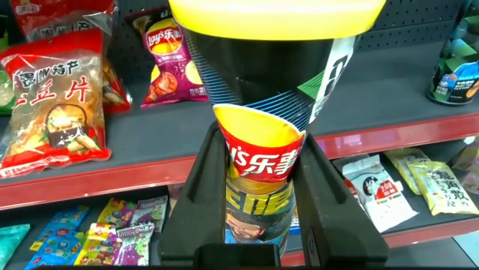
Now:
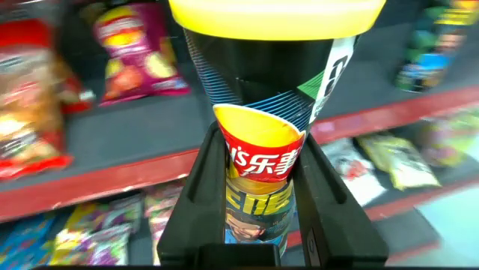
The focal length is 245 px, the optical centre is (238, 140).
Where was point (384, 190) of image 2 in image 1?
[416, 213]
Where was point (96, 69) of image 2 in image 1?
[139, 74]
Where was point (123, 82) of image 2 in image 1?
[160, 87]
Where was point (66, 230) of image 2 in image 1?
[95, 224]
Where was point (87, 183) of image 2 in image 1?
[122, 176]
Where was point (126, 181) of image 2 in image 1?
[155, 178]
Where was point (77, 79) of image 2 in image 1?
[120, 82]
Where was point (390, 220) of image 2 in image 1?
[424, 250]
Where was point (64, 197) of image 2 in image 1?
[99, 187]
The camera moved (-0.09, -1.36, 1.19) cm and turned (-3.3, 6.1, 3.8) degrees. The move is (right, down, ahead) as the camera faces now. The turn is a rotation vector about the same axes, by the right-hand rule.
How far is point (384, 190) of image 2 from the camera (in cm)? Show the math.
Match in image 1: (416, 213)
Lens distortion: small
With the camera's turn undone = (416, 213) rotated by (3.3, -6.1, -3.8) degrees = (380, 183)
Parallax in y = 183 - 190 = -7 px, too small to triangulate
Depth ≈ 76.6 cm
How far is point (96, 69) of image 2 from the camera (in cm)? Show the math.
Match in image 1: (139, 74)
Lens distortion: small
With the camera's turn undone = (139, 74) rotated by (3.3, -6.1, -3.8) degrees = (100, 63)
Parallax in y = 63 - 69 = -6 px, too small to triangulate
Depth ≈ 53.6 cm
